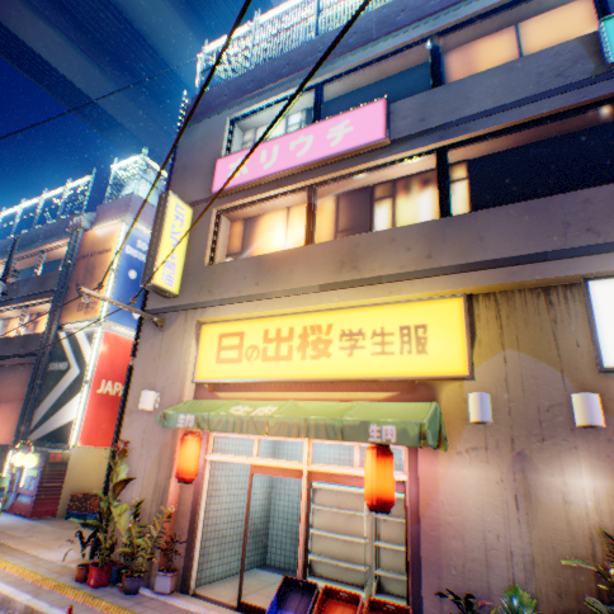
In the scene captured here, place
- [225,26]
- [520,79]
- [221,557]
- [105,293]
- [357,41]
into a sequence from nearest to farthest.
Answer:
1. [520,79]
2. [221,557]
3. [357,41]
4. [105,293]
5. [225,26]

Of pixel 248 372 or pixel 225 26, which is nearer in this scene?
pixel 248 372

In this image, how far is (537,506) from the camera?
5.68 metres

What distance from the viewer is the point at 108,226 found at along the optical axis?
16.9 meters

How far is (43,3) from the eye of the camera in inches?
847

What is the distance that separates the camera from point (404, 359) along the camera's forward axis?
6.96 meters

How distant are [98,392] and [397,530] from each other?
11.5 m

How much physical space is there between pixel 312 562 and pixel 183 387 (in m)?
5.09

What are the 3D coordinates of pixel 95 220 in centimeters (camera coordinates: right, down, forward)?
(-980, -401, 1803)

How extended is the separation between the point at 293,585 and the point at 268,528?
12.9ft

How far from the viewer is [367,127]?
8648 mm

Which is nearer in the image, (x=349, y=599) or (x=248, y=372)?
(x=349, y=599)

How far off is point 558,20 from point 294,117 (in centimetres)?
587

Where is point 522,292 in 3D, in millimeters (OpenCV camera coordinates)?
(3338, -228, 6655)

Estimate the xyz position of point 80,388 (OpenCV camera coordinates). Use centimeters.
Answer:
(-832, 300, 1424)

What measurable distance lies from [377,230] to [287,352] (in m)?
3.16

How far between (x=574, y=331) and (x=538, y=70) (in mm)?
4713

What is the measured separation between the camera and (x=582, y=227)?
6.32 metres

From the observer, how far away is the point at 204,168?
36.2 ft

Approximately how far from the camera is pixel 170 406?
8.76 meters

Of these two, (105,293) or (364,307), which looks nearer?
(364,307)

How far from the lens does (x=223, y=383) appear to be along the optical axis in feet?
28.5

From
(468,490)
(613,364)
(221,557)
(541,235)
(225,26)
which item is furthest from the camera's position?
(225,26)
